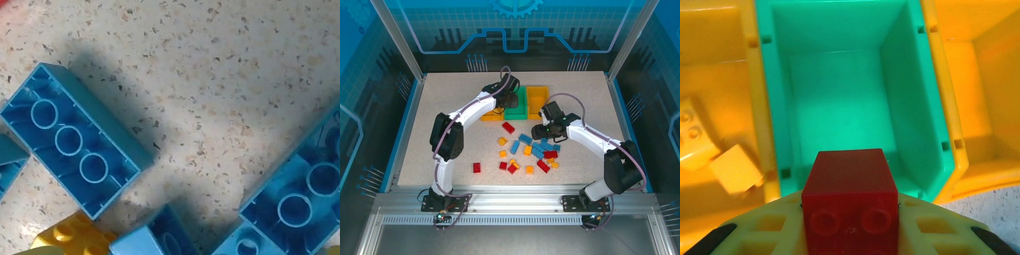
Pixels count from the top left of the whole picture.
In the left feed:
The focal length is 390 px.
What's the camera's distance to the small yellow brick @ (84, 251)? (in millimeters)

About 164mm

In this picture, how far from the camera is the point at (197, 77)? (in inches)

About 6.8in

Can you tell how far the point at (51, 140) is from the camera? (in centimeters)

About 17.3cm

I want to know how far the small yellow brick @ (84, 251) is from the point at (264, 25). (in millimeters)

About 123mm

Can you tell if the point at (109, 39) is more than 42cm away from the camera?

No

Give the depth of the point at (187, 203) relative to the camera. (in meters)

About 0.178m

